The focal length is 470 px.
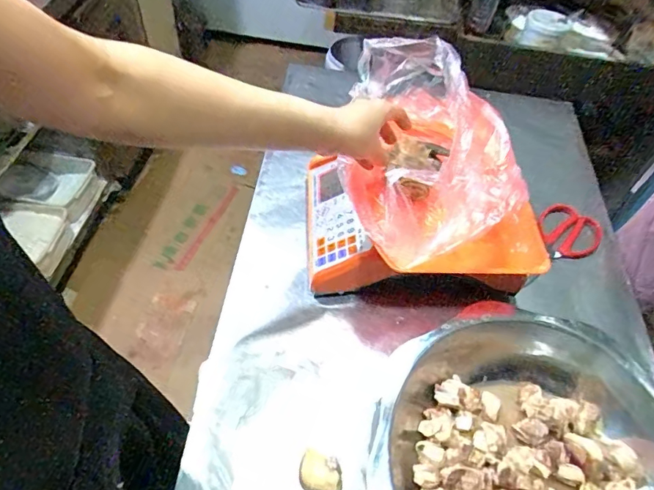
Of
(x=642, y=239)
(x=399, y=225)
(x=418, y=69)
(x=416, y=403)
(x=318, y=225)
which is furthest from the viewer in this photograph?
(x=642, y=239)

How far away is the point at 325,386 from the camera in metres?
0.571

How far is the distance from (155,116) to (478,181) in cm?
35.5

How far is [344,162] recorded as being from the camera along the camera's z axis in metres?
0.625

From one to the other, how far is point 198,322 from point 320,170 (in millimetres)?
930

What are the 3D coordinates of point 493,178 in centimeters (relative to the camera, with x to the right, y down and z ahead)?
(19.7, -7.9, 55.4)

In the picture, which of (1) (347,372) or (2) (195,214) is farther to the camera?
(2) (195,214)

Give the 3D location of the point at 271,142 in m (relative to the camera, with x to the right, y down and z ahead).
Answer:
(-0.055, -0.103, 0.469)

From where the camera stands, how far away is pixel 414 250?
0.526 meters

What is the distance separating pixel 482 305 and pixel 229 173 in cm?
152.5

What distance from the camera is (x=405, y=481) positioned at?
49.9 cm

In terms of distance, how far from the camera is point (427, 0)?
4.431 ft

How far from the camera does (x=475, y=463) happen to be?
1.697ft

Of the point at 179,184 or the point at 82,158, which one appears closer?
the point at 82,158

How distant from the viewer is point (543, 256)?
569mm

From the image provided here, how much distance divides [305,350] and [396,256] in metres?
0.170

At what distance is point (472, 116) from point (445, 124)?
0.309ft

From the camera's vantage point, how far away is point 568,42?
1.314m

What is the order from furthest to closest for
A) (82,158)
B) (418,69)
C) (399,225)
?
(82,158), (418,69), (399,225)

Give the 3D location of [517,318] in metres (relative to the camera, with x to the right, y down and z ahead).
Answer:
(0.239, 0.092, 0.585)

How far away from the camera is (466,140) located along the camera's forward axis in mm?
507

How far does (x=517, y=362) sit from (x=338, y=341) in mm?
226

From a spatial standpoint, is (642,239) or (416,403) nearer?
(416,403)
